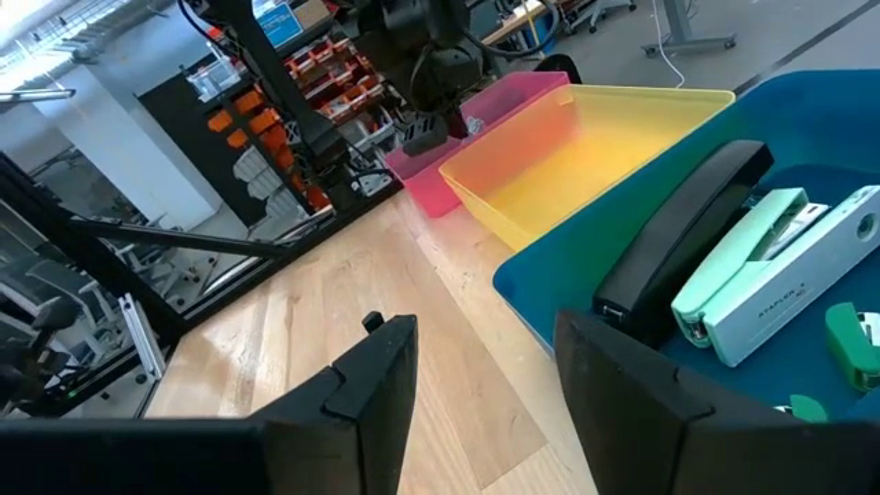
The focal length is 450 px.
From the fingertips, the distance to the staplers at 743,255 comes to 0.209 m.
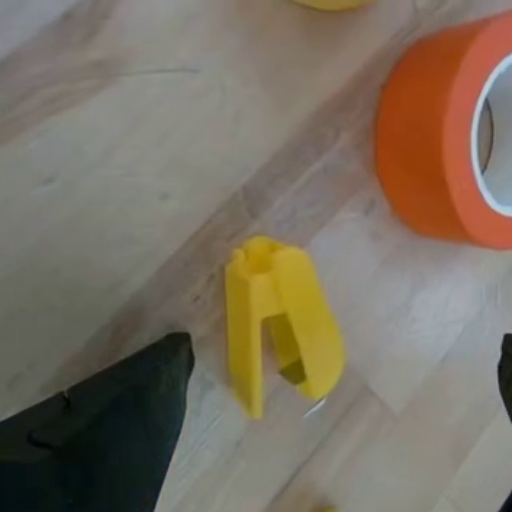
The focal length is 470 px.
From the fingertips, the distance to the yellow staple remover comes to 0.015 m.
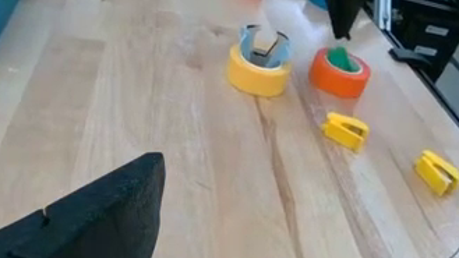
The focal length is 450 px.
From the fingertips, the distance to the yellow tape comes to 0.310 m.
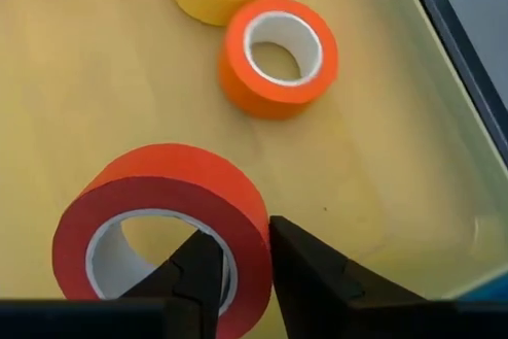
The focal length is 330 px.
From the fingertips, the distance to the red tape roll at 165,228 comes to 0.070 m.
